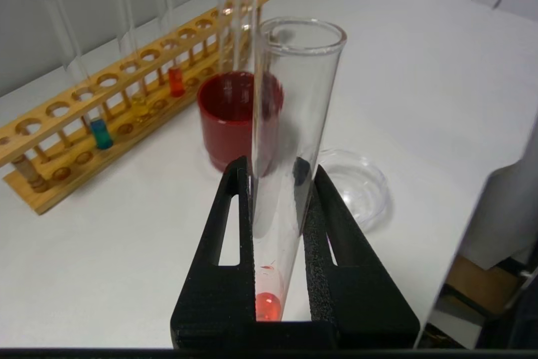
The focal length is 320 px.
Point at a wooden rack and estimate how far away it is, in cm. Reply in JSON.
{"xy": [47, 176], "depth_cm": 34.9}
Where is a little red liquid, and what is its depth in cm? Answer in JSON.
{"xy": [176, 83], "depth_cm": 41.6}
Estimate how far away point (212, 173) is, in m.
0.373
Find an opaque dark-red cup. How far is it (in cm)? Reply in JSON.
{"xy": [224, 93], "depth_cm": 34.4}
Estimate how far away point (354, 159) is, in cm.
38.5
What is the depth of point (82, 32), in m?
0.493
